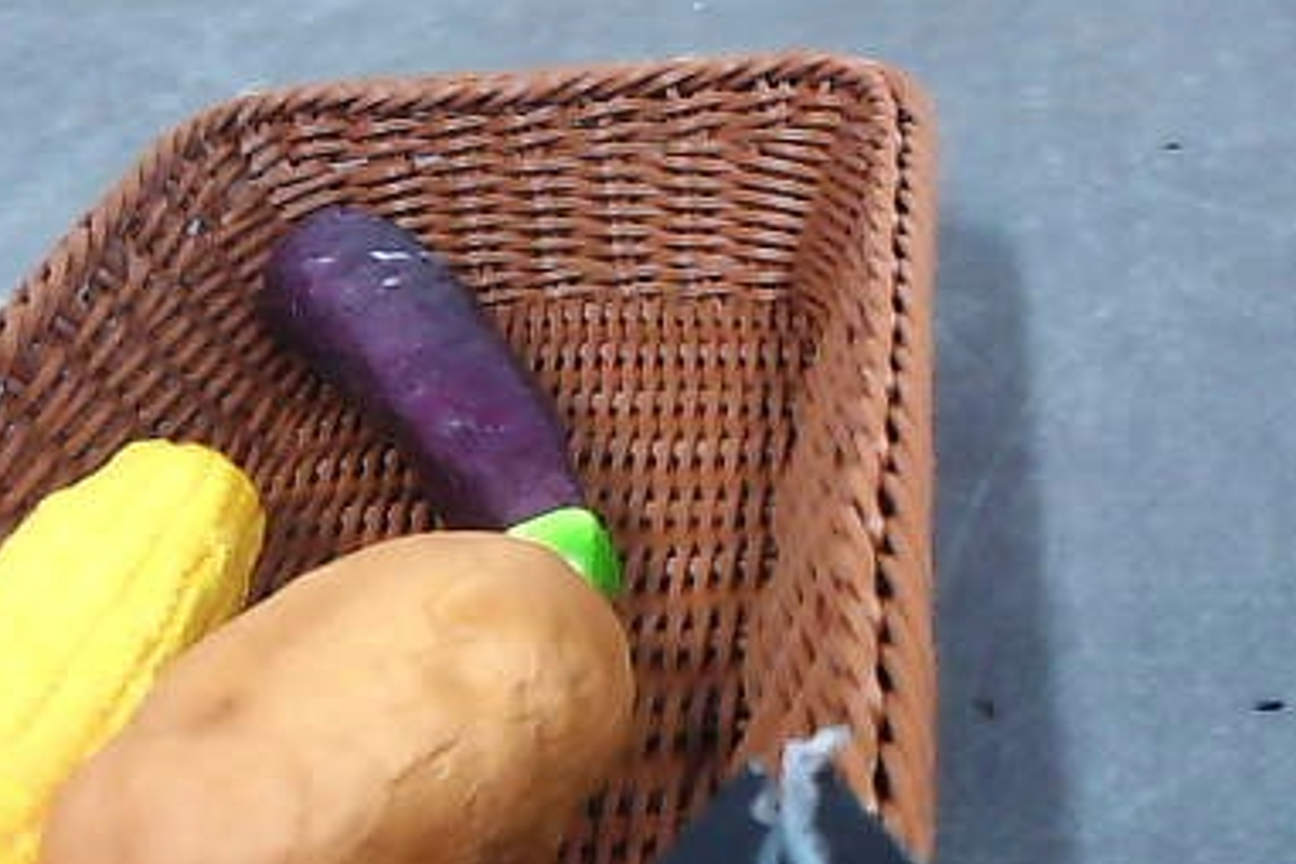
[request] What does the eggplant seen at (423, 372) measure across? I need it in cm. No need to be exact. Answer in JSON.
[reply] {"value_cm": 3}
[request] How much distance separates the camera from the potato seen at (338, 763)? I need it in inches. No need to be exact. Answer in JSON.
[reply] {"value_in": 8}
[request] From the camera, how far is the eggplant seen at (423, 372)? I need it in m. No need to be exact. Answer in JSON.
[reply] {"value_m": 0.31}
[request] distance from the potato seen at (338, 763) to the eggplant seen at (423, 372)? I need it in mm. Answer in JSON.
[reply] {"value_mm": 123}
